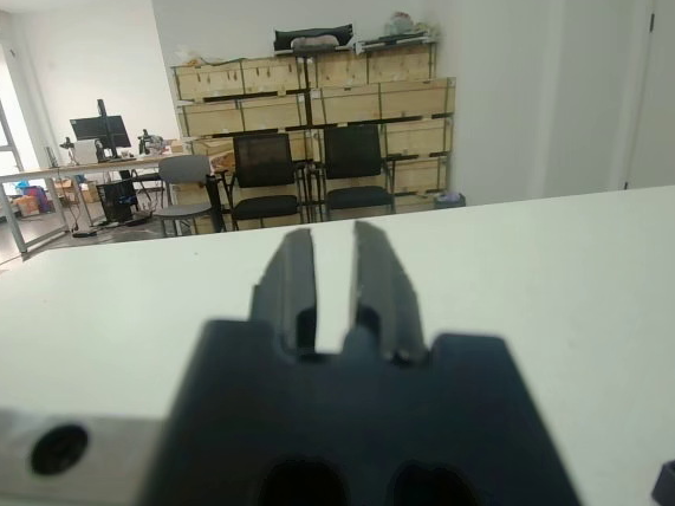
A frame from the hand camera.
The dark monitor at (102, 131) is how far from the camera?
about 2904 mm
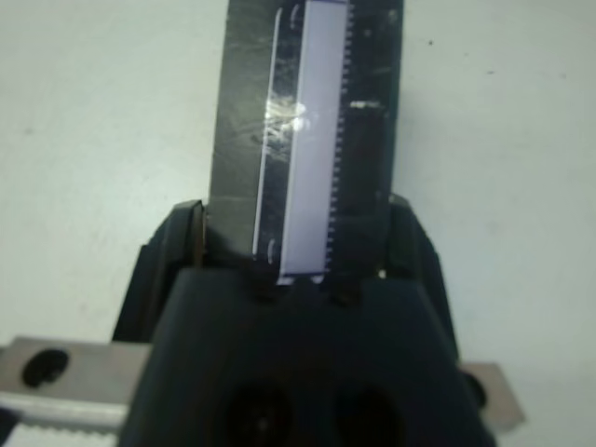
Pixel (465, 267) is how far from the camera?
about 121 mm
